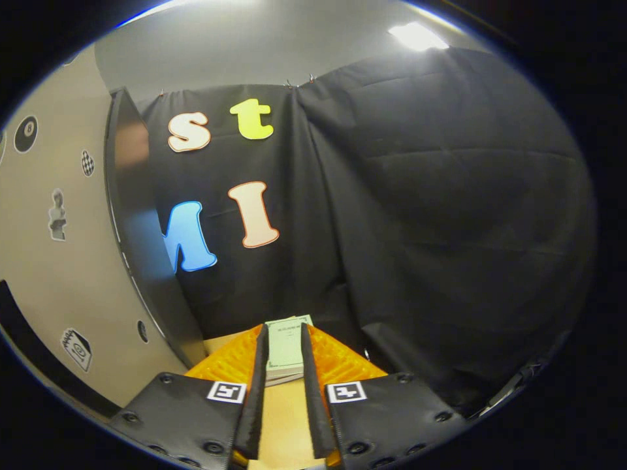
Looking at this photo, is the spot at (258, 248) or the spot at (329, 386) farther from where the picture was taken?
spot at (258, 248)

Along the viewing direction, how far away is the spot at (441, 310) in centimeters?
68.4

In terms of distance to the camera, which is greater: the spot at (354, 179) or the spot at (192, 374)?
spot at (354, 179)

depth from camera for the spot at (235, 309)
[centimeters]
80.1

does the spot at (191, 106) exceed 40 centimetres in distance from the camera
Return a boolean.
True

